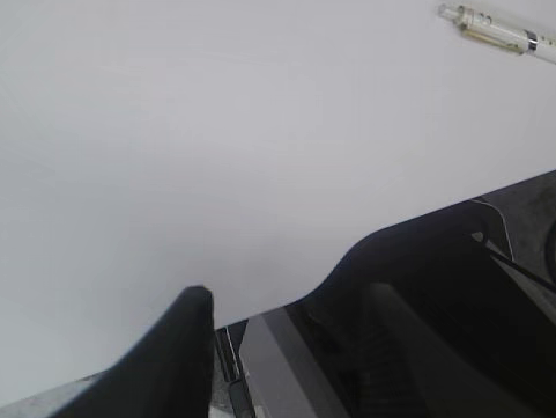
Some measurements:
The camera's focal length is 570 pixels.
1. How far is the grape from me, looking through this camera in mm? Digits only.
not in frame
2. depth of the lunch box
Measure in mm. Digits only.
not found
